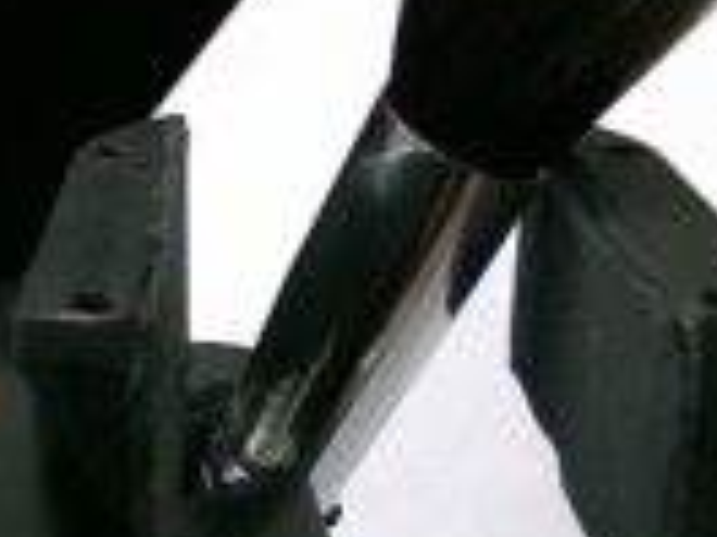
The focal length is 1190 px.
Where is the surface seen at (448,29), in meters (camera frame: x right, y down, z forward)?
(0.006, -0.017, 0.083)

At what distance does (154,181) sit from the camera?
0.090 metres

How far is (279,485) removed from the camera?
0.365 ft

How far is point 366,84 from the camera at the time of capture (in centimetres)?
44.9

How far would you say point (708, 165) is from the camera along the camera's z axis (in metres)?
0.310

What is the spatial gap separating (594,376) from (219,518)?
37 mm

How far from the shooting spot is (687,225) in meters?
0.088

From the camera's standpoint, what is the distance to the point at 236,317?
40.5 cm

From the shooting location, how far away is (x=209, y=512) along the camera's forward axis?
0.360 feet

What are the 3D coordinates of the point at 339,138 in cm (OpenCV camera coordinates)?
(-0.8, -4.9, 43.6)

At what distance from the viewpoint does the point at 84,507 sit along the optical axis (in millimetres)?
73

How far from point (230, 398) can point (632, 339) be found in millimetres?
44

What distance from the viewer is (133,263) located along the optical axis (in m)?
0.078

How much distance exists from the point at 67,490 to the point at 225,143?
429mm

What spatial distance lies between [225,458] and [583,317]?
3.9 centimetres

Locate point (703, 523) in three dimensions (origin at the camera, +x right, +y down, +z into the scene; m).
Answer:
(0.023, 0.017, 0.085)

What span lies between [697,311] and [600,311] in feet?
0.043
